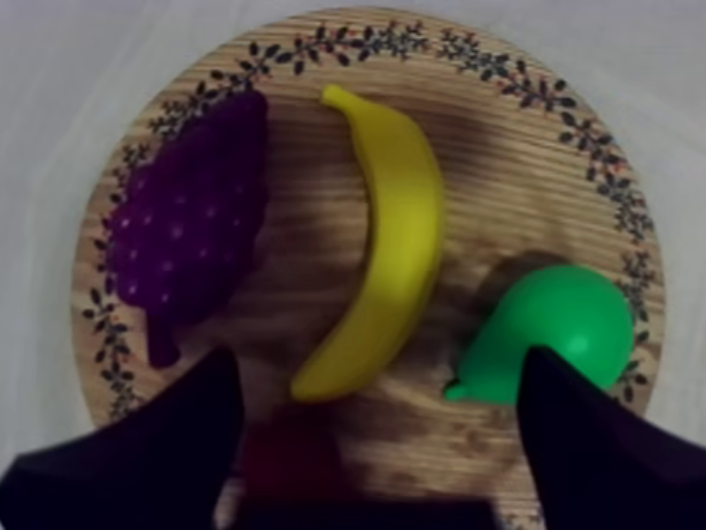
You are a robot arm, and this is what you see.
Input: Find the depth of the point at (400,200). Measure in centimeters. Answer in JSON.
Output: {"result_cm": 23.4}
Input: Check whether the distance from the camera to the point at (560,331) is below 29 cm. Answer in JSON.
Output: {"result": true}
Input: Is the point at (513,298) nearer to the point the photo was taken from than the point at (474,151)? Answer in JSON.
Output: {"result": true}
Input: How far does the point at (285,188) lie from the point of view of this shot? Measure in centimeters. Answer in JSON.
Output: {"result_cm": 26.7}
